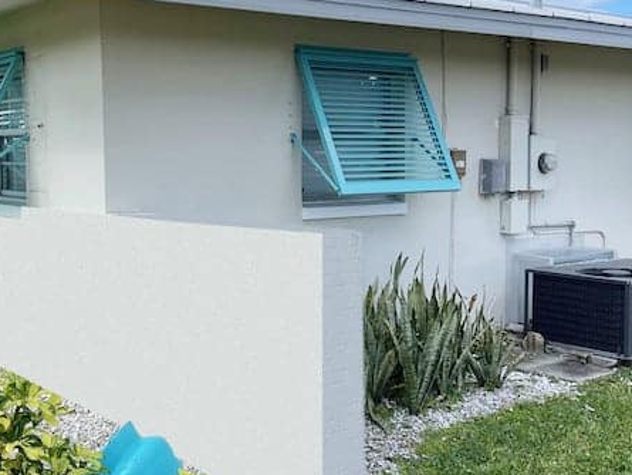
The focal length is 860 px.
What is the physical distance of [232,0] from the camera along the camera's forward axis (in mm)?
6003

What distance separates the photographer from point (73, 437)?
5556mm

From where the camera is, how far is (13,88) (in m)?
7.26

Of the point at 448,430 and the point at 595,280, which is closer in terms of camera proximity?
the point at 448,430

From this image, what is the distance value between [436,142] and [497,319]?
6.95 feet

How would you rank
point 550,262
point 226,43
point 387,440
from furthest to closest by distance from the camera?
1. point 550,262
2. point 226,43
3. point 387,440

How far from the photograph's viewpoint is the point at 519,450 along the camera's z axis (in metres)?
5.30

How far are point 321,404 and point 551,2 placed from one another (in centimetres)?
1131

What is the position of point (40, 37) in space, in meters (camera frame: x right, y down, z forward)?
(-2.21, -1.60, 6.84)

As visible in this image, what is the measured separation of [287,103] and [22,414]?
16.3 feet

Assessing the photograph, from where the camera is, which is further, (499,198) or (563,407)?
(499,198)

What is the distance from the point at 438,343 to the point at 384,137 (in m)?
1.94

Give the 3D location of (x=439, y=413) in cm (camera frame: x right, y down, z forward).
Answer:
(87, 123, 604)

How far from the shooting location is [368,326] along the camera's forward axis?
6.12m

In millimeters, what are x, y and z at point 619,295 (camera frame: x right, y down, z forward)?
(2540, 480, 7212)

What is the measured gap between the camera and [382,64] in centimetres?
738

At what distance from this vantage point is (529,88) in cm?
857

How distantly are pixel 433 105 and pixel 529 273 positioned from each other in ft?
5.93

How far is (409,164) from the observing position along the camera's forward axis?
7.38m

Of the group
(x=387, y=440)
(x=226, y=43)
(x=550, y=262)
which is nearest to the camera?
(x=387, y=440)

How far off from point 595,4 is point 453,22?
31.4ft

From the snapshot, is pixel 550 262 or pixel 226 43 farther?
pixel 550 262

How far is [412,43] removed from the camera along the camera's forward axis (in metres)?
7.73
